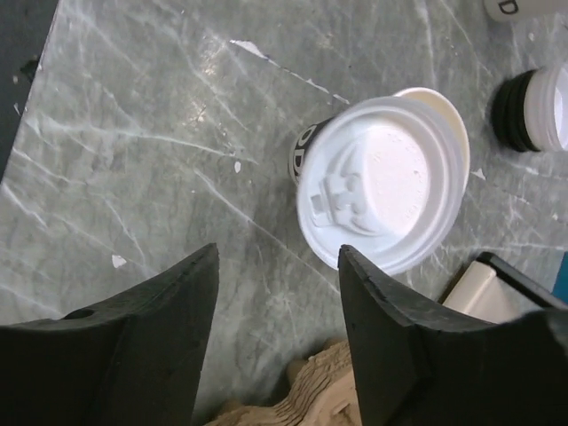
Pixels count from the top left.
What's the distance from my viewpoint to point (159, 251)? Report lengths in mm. 248 millimetres
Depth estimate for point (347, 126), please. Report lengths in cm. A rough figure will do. 17 centimetres
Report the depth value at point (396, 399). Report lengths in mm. 71 millimetres
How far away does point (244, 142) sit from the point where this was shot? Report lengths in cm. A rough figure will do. 27 centimetres
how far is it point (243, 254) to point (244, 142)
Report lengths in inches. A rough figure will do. 3 inches
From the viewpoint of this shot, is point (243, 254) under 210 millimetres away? No
